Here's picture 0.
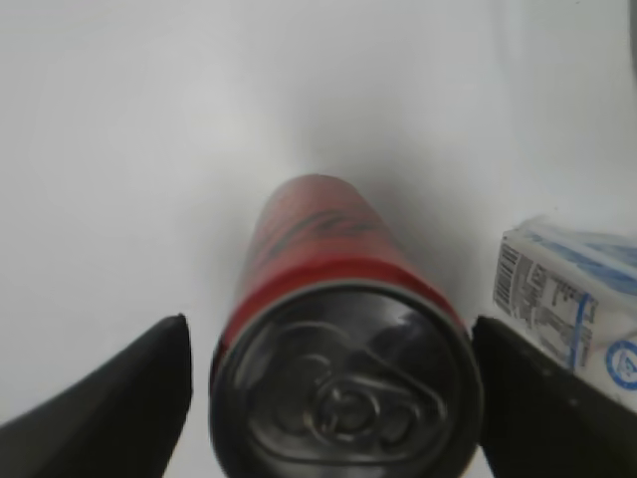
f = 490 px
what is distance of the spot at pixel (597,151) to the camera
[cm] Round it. It's 23 cm away.
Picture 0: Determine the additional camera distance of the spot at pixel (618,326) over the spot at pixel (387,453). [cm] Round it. 5 cm.
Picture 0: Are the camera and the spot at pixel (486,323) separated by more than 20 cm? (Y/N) N
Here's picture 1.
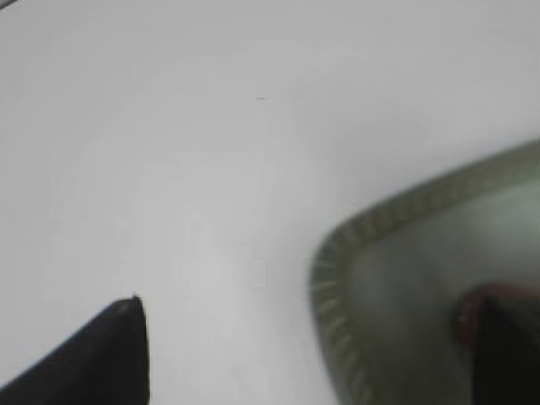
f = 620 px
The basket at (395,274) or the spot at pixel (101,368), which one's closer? The spot at pixel (101,368) is closer.
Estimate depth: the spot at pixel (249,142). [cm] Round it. Around 37 cm.
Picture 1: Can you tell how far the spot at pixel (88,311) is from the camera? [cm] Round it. I'd estimate 36 cm.
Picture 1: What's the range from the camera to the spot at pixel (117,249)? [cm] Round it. About 37 cm.
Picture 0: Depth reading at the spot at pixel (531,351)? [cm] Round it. Close to 10 cm.
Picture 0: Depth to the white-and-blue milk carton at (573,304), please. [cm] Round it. About 18 cm from the camera.
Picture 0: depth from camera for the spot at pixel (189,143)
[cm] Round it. Maybe 22 cm.
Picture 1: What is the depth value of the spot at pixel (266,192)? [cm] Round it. Looks like 37 cm.
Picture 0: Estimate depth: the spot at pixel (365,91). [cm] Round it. Around 22 cm.
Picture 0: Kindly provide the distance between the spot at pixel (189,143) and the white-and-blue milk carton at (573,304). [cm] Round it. Looks like 17 cm.
